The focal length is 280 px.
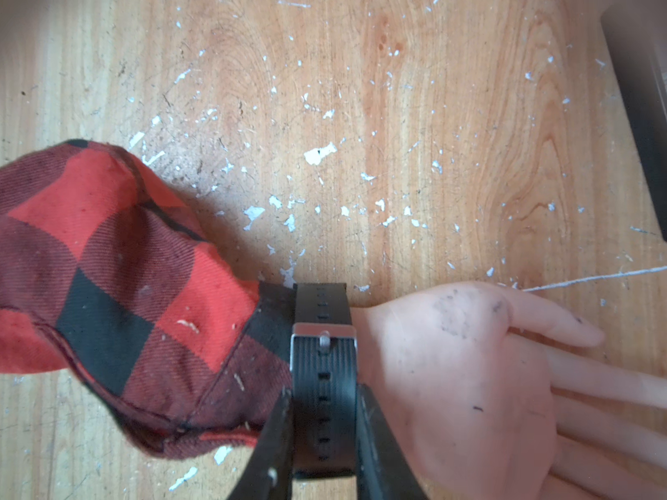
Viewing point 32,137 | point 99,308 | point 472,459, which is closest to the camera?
point 99,308

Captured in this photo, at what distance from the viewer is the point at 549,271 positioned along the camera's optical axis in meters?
0.18

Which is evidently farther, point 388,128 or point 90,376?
point 388,128

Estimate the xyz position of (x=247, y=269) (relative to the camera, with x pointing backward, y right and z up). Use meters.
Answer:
(-0.173, -0.054, -0.011)

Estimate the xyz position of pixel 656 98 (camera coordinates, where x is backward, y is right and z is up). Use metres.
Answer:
(-0.167, 0.189, 0.082)

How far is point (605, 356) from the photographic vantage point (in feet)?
0.59

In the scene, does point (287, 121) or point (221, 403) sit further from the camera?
point (287, 121)

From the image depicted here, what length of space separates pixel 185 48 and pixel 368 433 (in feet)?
0.72

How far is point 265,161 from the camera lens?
175 mm

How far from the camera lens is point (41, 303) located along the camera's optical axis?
9.6 cm

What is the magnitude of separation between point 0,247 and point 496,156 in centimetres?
24.2

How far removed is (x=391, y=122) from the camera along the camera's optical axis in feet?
0.58

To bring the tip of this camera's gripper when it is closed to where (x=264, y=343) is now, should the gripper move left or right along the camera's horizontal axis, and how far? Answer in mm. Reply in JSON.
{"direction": "left", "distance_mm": 25}

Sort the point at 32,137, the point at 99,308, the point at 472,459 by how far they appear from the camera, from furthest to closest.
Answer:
the point at 32,137
the point at 472,459
the point at 99,308

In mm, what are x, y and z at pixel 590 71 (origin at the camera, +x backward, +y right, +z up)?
(-183, 165, 107)

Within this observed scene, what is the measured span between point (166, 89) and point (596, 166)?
0.28 m

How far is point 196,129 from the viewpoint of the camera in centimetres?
17.4

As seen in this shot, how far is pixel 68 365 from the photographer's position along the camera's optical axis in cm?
10.1

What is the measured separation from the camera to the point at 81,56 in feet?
0.56

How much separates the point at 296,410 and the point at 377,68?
184mm

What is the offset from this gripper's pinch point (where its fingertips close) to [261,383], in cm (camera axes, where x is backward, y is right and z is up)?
(-1.2, -2.6, 0.1)

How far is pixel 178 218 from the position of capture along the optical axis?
0.384 ft

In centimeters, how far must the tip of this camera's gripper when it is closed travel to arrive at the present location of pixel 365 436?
2.1

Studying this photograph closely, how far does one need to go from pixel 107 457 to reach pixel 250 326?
15.0 cm

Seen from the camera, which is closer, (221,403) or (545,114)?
(221,403)

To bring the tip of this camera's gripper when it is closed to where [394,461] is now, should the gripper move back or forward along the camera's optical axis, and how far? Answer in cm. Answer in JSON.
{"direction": "back", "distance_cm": 3.1}

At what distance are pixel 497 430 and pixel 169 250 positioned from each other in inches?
6.13
